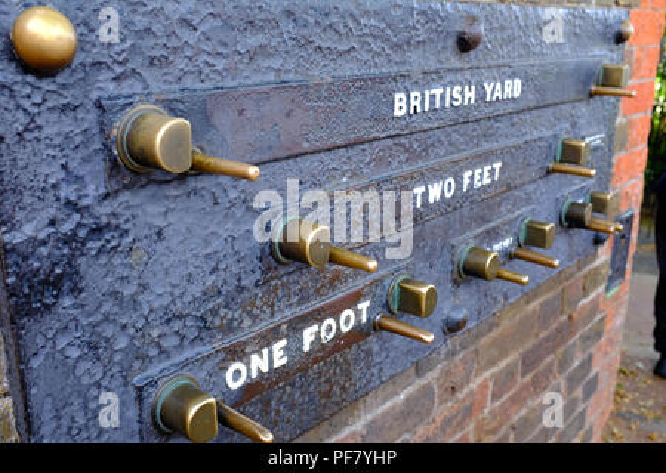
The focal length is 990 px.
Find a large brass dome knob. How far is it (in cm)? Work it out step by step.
Position in the image: (45, 39)
Edges: (19, 15), (68, 62)
Size in pixels = √((68 - 19)² + (62 - 15)²) = 68 px
True size ≈ 4.0 cm
Distance from the camera = focal length · true size / size in pixels = 990 · 4.0 / 68 = 58.2 cm
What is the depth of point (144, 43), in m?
0.646
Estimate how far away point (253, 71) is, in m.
0.712
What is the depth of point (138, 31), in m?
0.641
